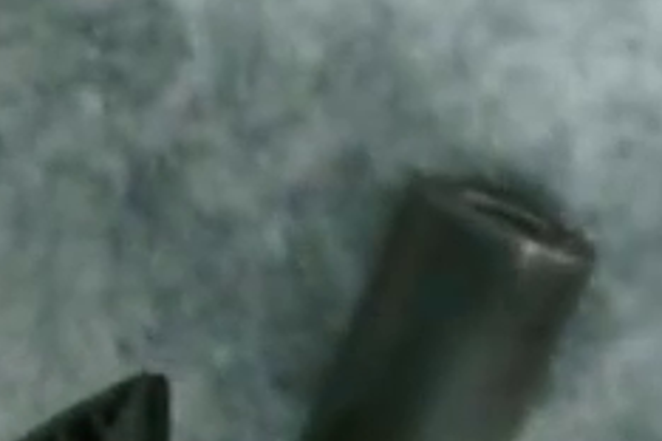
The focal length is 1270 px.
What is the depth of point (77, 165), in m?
0.130
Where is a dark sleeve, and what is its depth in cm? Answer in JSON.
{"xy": [437, 377], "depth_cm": 10.9}
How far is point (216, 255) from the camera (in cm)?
12.7
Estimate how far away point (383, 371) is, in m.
0.111
